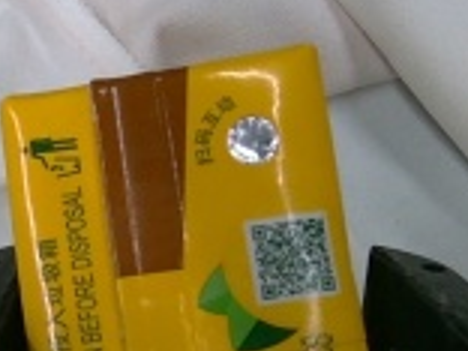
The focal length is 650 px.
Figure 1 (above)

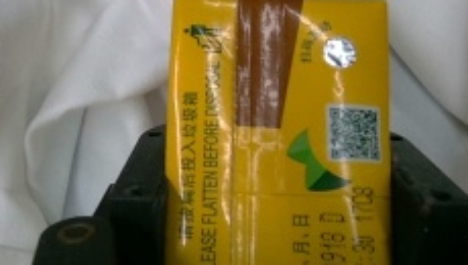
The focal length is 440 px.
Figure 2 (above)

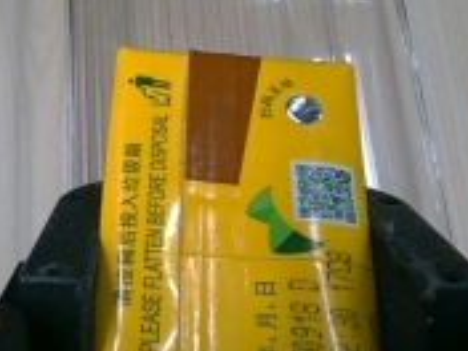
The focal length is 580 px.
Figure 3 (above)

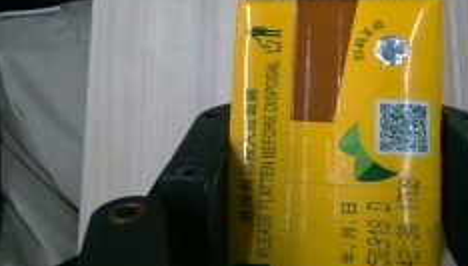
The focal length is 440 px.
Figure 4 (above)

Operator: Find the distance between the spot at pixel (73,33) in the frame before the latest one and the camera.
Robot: Somewhere near 329 mm.
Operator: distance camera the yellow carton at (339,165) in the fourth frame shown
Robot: It's 66 mm away.
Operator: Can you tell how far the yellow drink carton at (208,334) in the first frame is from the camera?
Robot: I'd say 76 mm.
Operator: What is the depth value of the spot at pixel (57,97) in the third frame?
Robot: About 314 mm.
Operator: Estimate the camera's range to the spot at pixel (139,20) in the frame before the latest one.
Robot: About 340 mm.
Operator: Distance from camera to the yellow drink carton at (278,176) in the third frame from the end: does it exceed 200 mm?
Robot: No
